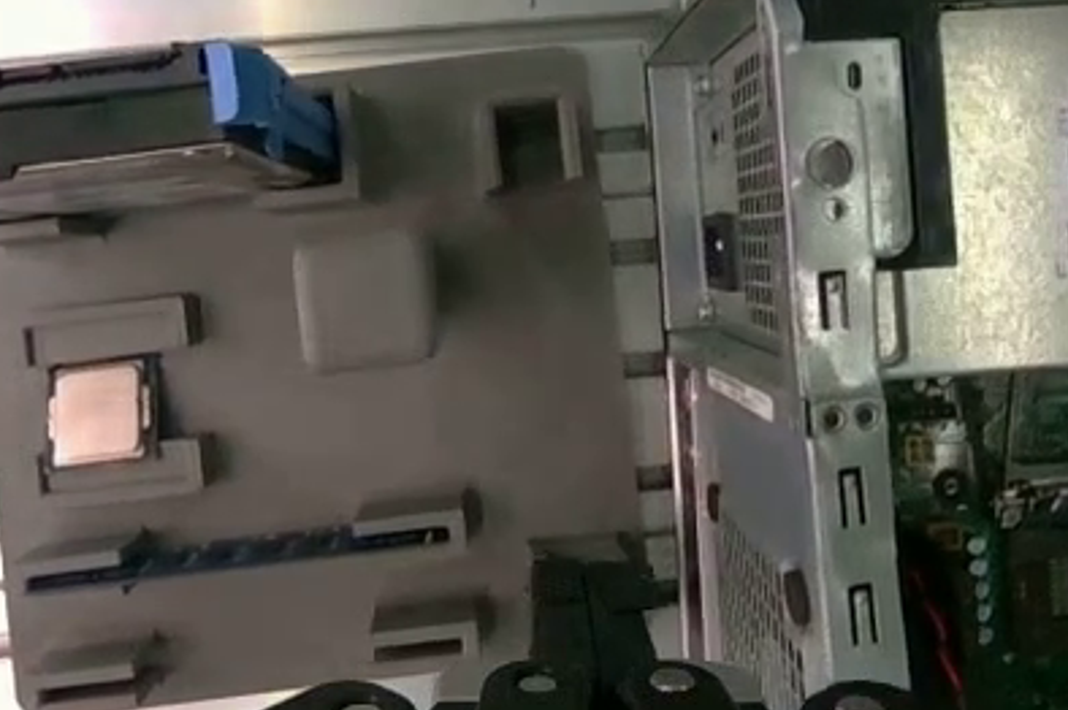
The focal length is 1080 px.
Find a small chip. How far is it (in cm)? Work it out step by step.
Pixel: (98, 407)
Edges: (50, 414), (150, 414)
Apparent span = 150 - 50 = 100 px
Physical span ≈ 3.4 cm
Depth = focal length · physical span / apparent span = 1080 · 3.4 / 100 = 36.7 cm
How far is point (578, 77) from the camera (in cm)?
37.7
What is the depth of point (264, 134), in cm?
24.1
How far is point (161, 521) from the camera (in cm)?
36.3
